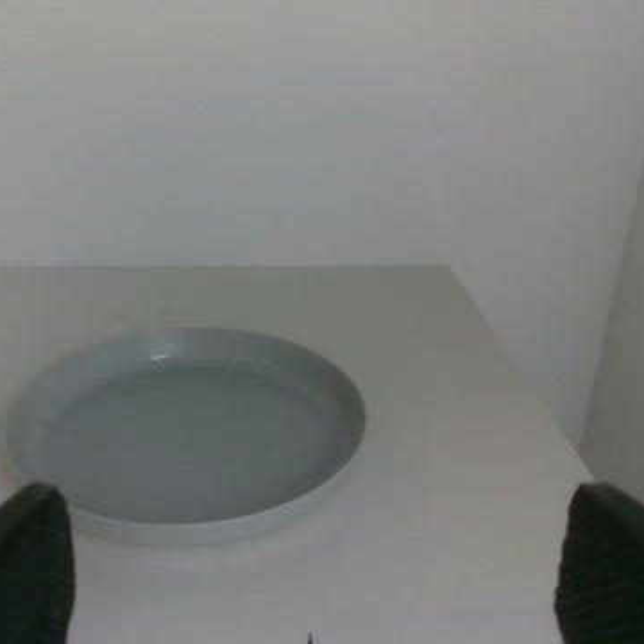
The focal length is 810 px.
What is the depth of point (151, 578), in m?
0.340
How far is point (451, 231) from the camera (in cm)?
64.7
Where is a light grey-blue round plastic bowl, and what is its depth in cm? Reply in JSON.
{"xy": [190, 426], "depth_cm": 44.0}
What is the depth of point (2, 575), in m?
0.092
